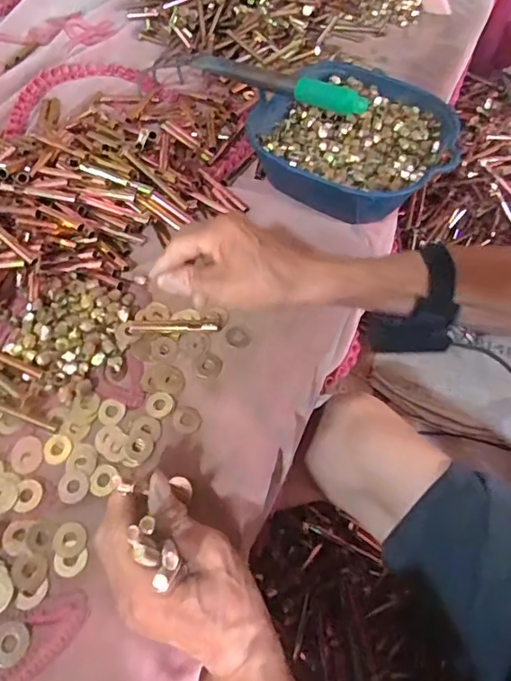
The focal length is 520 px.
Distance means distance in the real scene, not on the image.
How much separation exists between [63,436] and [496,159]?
92.4cm

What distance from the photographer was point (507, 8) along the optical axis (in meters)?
1.176

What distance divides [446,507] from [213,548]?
1.037 feet

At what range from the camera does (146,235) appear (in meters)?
0.582

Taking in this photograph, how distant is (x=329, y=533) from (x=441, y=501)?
0.615 feet

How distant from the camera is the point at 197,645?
1.201ft

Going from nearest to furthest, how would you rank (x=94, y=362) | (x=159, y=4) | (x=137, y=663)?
(x=137, y=663)
(x=94, y=362)
(x=159, y=4)

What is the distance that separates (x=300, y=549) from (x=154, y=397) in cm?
36.8

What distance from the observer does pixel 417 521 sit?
0.605 metres

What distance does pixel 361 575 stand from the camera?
70.9cm

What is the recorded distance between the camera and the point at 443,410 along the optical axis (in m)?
0.992

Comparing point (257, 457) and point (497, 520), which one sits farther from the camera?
point (497, 520)

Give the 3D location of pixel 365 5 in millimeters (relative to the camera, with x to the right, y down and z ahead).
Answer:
(202, -612, 875)

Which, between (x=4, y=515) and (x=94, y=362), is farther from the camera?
(x=94, y=362)

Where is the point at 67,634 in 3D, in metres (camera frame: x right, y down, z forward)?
(-0.130, 0.196, 0.393)

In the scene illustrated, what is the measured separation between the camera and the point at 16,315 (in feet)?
1.695

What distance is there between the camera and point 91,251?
1.769ft

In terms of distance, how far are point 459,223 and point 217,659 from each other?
894 mm

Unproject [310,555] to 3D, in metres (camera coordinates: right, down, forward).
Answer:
(0.068, 0.264, 0.731)

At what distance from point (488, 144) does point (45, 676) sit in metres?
1.051

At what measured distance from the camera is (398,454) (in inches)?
23.18

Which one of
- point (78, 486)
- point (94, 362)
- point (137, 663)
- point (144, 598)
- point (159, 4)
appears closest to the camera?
point (144, 598)

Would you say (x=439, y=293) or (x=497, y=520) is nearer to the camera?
(x=439, y=293)
